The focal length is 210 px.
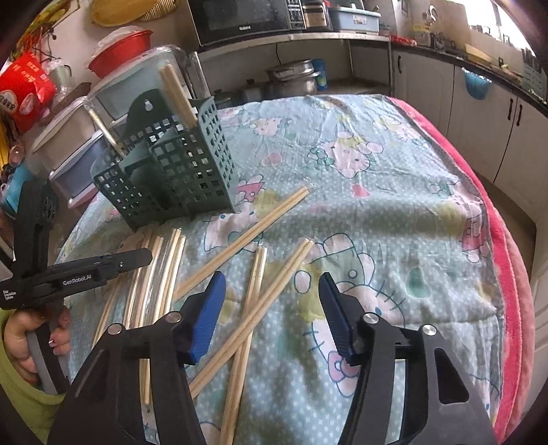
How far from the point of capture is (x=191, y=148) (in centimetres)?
18.4

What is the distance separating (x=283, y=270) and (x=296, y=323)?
4.9 cm

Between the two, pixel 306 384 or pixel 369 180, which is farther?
pixel 369 180

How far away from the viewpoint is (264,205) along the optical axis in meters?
0.236

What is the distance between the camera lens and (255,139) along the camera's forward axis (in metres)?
0.359

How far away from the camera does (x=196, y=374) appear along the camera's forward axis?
0.127 m

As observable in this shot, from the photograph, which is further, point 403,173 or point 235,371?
point 403,173

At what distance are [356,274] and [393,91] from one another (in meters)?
1.454

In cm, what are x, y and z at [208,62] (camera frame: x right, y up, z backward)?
(-33.7, 85.7, -82.3)

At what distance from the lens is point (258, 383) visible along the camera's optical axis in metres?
0.118

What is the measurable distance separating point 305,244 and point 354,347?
0.130 metres

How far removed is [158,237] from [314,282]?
0.191m

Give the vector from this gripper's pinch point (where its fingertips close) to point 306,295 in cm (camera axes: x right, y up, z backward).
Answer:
(2.6, -1.9, -3.0)

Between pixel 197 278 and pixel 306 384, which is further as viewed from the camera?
pixel 197 278

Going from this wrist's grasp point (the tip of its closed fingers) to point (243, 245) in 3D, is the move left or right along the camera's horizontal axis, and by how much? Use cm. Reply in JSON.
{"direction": "left", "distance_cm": 3.0}

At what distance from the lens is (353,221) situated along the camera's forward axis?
0.189m

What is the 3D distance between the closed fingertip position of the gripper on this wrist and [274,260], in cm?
5.9

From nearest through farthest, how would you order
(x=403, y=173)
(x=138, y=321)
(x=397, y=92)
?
(x=138, y=321)
(x=403, y=173)
(x=397, y=92)

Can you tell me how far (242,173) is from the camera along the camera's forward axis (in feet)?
0.962

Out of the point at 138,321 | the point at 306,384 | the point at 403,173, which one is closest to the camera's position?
the point at 306,384

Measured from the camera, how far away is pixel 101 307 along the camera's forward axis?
0.185m

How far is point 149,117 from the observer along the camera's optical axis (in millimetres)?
214

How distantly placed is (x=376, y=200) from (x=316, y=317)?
0.128 metres

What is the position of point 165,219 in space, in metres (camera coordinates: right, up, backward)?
(-0.144, 0.008, -0.259)

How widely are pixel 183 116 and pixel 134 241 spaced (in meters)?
0.191

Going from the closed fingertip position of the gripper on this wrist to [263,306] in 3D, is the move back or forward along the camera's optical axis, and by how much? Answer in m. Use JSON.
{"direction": "forward", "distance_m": 0.030}

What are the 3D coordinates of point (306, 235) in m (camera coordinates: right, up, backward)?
(0.032, -0.010, -0.196)
